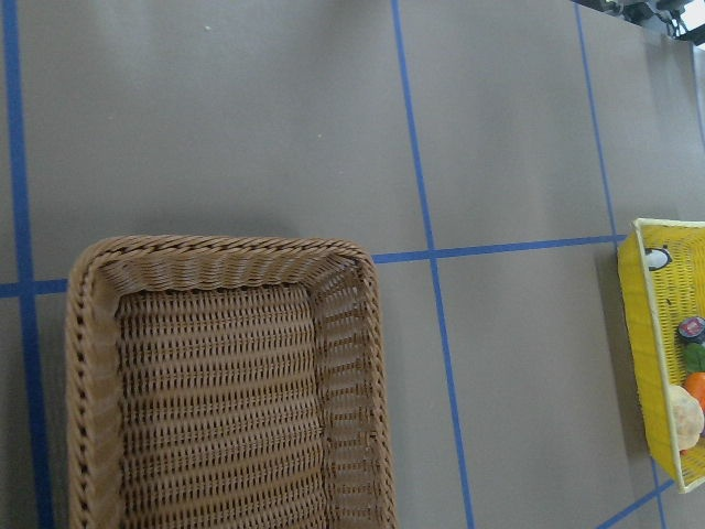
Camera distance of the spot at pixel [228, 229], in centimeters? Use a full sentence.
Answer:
The spot at pixel [228, 229] sits 46.8 centimeters from the camera.
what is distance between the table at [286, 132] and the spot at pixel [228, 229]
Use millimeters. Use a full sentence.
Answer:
From the table at [286, 132] to the spot at pixel [228, 229] it is 122 millimeters.
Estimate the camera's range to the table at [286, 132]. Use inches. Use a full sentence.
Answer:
The table at [286, 132] appears at a camera distance of 20.3 inches.
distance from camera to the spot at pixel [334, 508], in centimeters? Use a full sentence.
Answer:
In this image, the depth of the spot at pixel [334, 508] is roughly 46.9 centimeters.
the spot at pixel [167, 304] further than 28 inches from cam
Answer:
nope
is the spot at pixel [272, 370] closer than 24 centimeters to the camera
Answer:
nope
